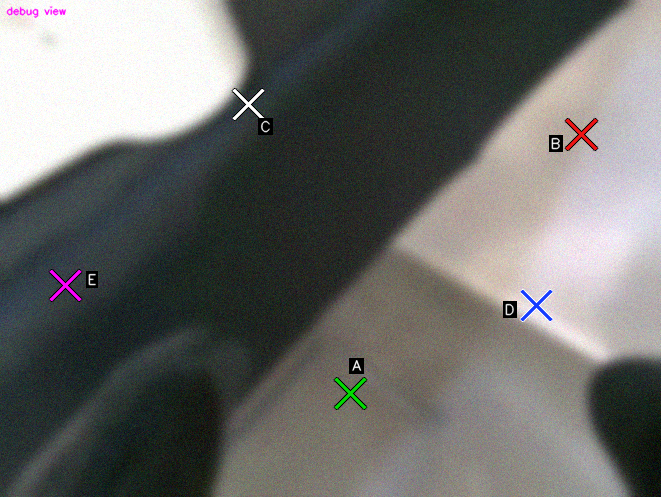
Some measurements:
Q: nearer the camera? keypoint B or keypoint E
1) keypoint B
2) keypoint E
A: 2
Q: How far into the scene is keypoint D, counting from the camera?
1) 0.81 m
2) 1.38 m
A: 1
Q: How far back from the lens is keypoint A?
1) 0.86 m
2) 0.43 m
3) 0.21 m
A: 1
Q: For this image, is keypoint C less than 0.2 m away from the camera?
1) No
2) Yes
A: 1
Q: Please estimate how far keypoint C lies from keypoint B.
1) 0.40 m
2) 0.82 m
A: 1
